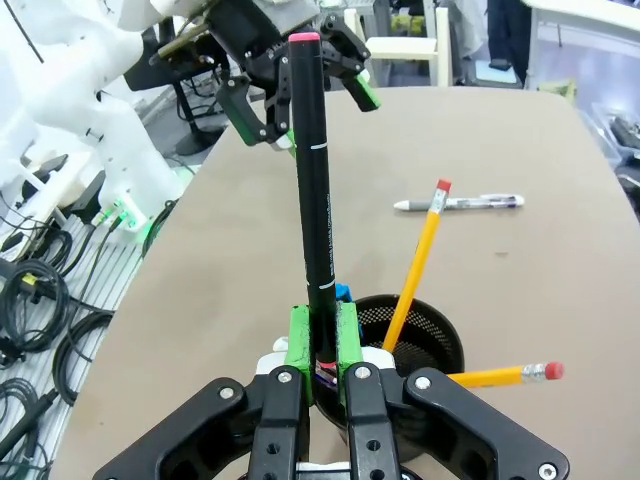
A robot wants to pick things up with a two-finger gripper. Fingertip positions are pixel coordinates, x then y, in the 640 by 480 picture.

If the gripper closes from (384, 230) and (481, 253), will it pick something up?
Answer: Yes

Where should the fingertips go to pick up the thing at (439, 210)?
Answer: [[406, 238], [452, 254]]

